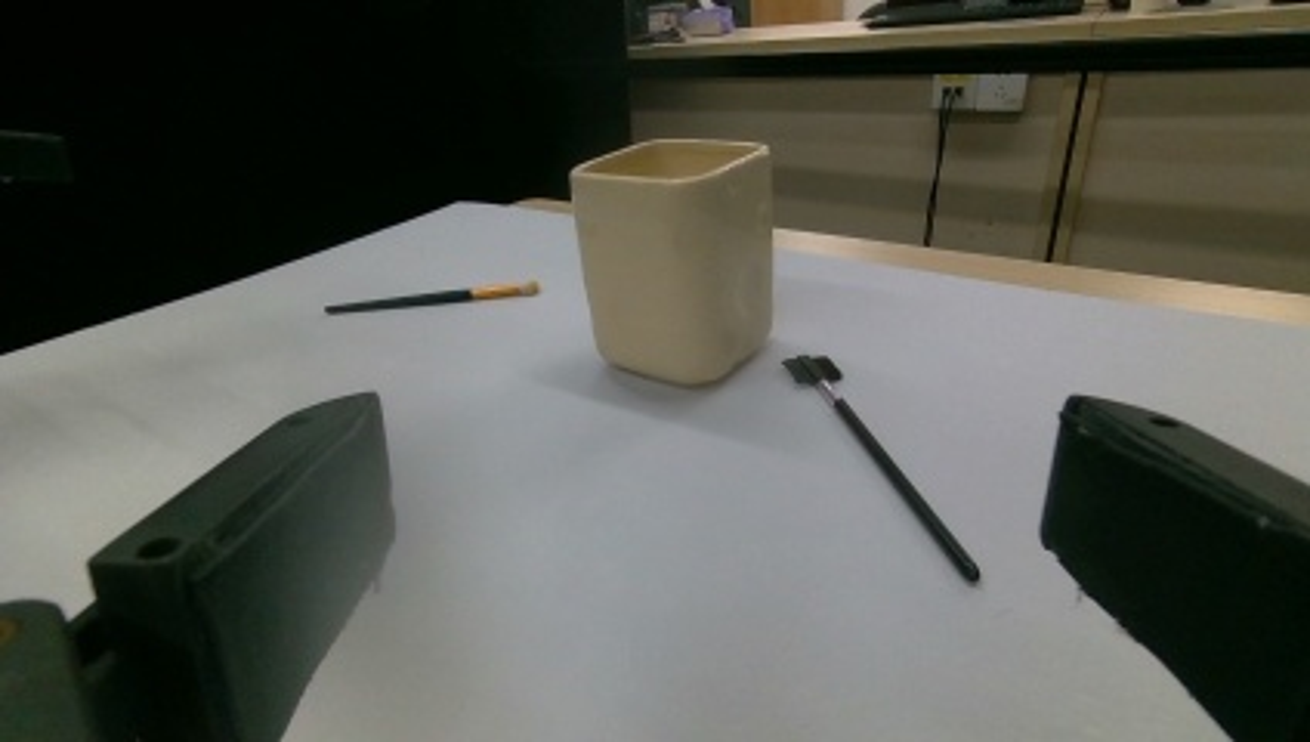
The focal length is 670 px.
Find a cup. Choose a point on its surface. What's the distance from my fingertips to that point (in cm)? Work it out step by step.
Where the fingertips would meet: pixel (706, 420), depth ~ 11.2 cm
Cup: pixel (675, 193), depth ~ 29.7 cm
Ahead = object depth - fingertip depth = 29.7 - 11.2 = 18.5 cm
Right of the fingertips ~ 0.1 cm
Down from the fingertips ~ -8.7 cm
Distance = sqrt(ahead**2 + right**2 + down**2) = sqrt(18.5**2 + 0.1**2 + (-8.7)**2) = 20.4 cm
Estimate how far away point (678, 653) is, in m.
0.215
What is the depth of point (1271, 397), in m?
0.299
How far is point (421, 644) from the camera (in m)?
0.228
